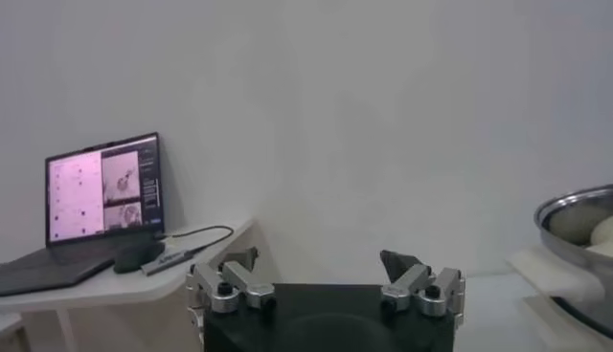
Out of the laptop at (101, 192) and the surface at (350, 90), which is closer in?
the surface at (350, 90)
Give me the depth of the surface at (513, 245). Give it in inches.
25.9 inches
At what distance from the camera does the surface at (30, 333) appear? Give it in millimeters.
944 millimeters
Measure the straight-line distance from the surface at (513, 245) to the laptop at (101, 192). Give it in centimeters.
102.4 centimeters
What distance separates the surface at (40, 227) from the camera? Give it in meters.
0.987 meters
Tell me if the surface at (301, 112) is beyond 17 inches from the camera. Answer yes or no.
yes
